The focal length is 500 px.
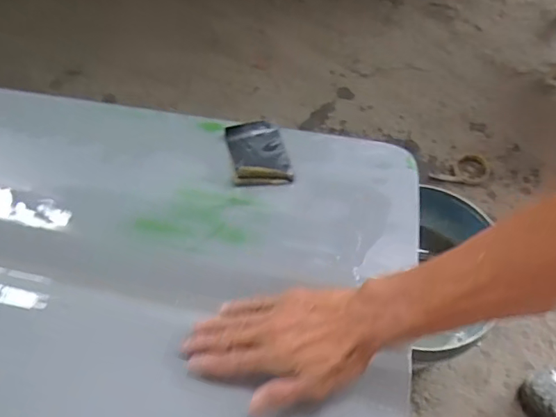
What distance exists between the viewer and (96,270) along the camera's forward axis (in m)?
0.543

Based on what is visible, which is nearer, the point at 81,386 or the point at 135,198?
the point at 81,386

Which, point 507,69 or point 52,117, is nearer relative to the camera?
point 52,117

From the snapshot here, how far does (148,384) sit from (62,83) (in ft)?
3.693

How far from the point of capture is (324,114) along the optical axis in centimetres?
137.2

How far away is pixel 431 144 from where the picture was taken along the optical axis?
131.3 cm

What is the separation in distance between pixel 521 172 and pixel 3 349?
1194mm

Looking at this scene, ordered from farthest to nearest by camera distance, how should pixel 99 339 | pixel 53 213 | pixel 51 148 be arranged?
pixel 51 148, pixel 53 213, pixel 99 339

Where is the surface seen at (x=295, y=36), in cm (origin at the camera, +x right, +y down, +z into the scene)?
(5.3, -51.4, 149.5)

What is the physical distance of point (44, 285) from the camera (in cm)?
53.8

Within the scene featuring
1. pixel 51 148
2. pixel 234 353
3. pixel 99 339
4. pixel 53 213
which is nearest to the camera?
pixel 234 353

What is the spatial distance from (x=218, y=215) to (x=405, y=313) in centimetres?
24.5

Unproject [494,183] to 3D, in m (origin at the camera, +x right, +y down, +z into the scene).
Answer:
(0.541, -0.063, 1.250)

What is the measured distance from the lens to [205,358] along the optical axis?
0.468 metres

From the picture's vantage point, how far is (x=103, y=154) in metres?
0.634

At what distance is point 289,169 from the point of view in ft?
1.959

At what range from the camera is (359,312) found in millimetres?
431

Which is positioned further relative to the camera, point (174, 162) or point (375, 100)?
point (375, 100)

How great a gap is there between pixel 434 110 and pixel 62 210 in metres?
1.069

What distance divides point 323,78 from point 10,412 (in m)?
1.186

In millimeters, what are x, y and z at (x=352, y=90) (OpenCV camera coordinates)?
(208, -328, 1394)

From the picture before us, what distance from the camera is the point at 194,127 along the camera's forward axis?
0.660 metres

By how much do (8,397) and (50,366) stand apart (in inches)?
1.70
